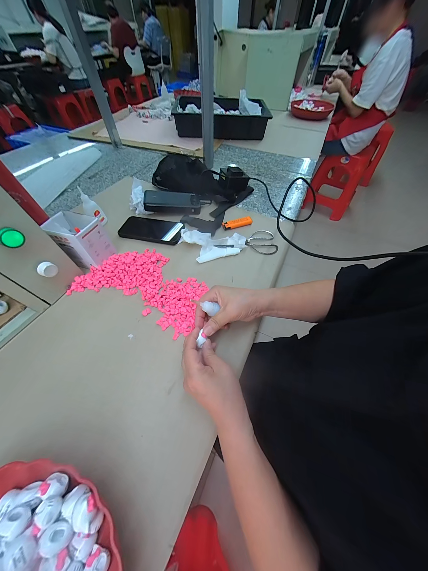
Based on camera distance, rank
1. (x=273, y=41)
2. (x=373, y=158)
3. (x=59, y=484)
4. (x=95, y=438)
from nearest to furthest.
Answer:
(x=59, y=484) < (x=95, y=438) < (x=273, y=41) < (x=373, y=158)

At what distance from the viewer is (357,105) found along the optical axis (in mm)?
1228

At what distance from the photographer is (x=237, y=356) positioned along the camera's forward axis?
0.32 m

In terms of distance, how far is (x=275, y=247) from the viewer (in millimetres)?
450

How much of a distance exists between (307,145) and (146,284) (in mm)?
1262

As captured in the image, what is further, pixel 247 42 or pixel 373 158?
pixel 373 158

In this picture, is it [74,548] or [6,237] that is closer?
[74,548]

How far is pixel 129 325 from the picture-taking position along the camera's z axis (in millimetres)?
340

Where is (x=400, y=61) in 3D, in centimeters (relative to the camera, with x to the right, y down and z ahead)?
(109.4, -131.1, 106.3)

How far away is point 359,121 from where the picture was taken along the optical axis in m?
1.23

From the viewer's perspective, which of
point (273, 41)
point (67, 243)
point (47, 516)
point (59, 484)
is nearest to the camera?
point (47, 516)

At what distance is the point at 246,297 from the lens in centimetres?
28.2

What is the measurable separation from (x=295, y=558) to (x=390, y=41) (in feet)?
6.93

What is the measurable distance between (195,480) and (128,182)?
80.2 cm

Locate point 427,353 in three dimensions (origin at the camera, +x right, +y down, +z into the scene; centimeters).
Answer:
(18.6, 5.9, 15.8)

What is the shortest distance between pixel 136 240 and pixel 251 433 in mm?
459

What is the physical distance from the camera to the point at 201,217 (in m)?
0.52

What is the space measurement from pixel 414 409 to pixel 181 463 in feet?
0.85

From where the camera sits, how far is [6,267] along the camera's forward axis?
0.925ft

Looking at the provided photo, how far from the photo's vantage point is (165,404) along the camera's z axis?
27.1 centimetres

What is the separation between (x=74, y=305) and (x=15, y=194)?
25.8 cm

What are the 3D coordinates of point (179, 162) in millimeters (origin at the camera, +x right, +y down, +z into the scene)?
(-120, -422, 622)
